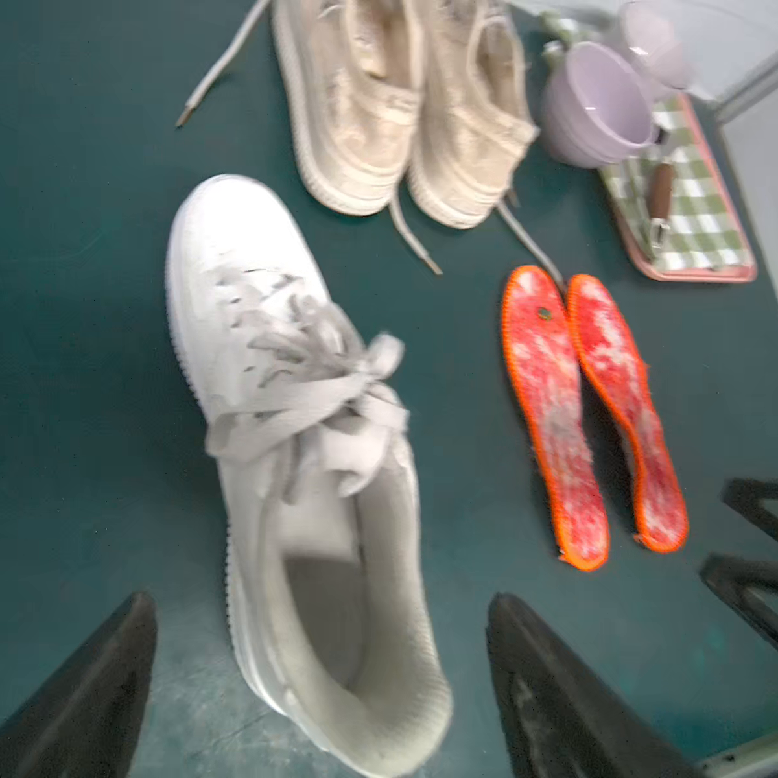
The side of the image the orange-edged red-and-white insole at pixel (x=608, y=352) must move toward to reach the shoe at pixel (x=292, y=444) is the left.
Camera depth of the orange-edged red-and-white insole relative to the shoe: farther.
